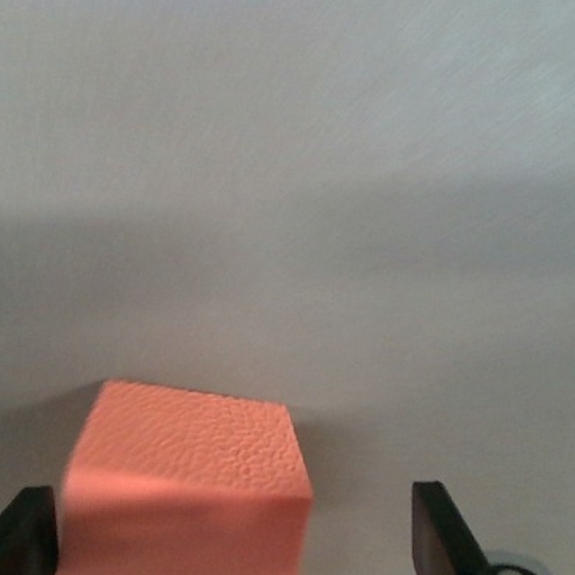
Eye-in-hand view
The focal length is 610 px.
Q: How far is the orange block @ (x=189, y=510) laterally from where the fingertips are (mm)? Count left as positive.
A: +11
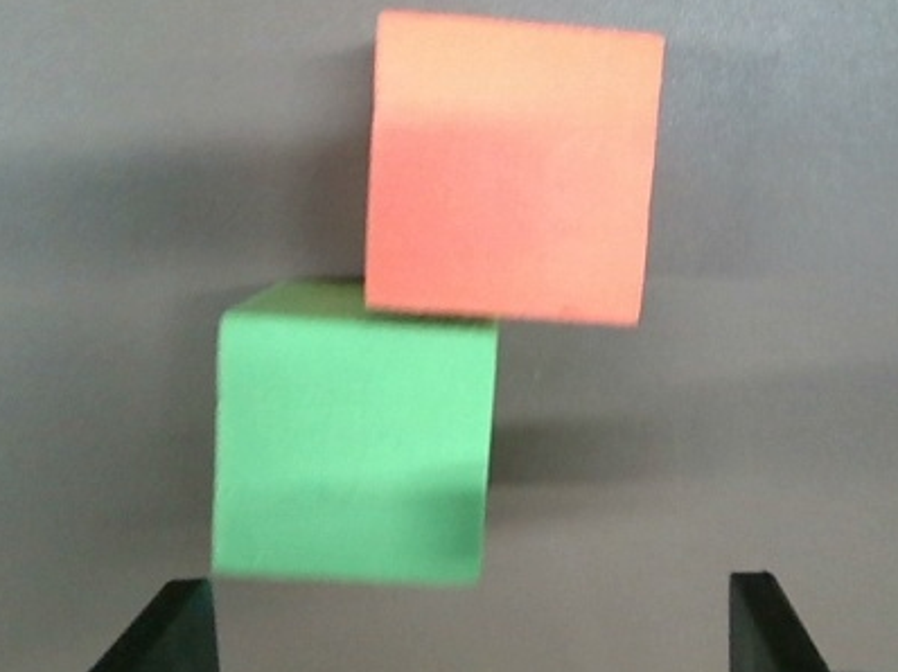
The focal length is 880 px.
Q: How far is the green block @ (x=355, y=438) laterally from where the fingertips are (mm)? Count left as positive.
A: +28
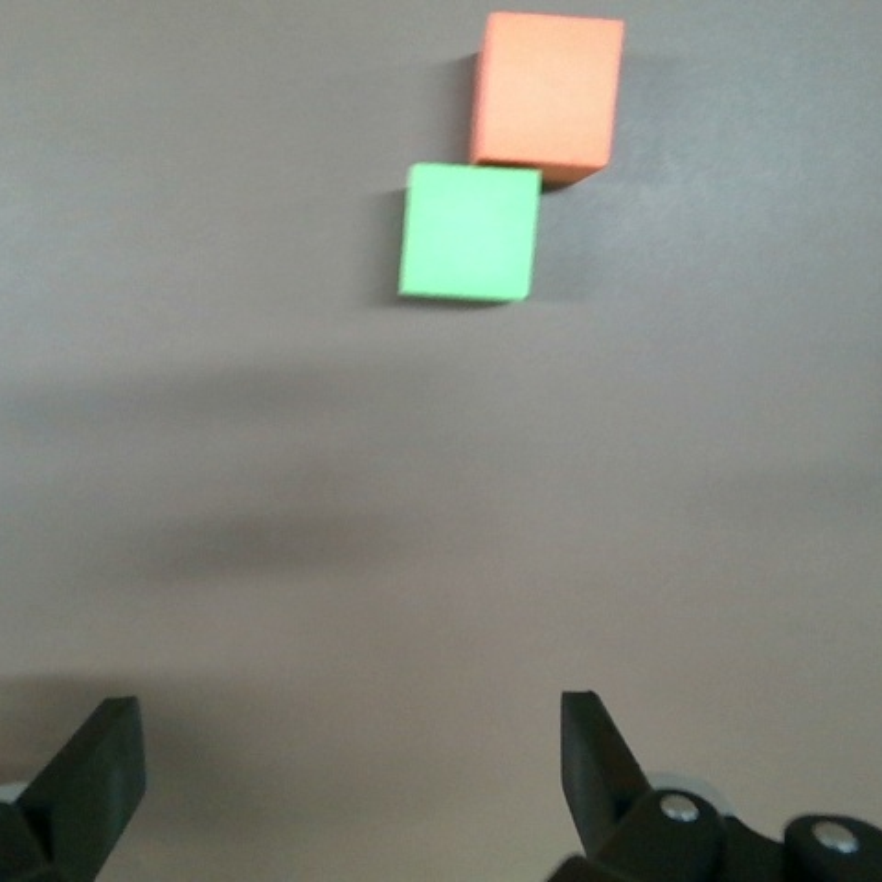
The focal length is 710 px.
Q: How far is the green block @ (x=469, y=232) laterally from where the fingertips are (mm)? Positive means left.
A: -46
